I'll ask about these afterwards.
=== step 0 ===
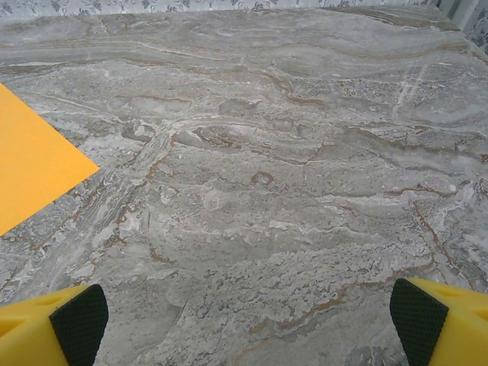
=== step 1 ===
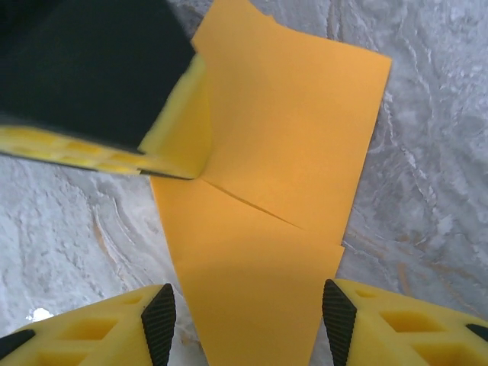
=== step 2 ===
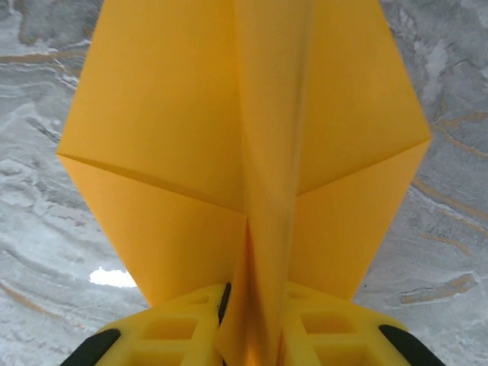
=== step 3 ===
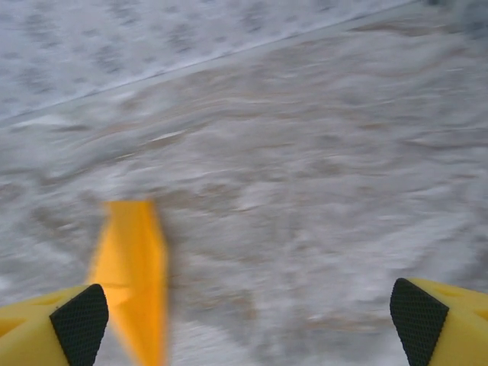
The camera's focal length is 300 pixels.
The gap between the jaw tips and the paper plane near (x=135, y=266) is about 25.1 centimeters.
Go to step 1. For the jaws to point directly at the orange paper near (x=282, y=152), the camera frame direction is up.
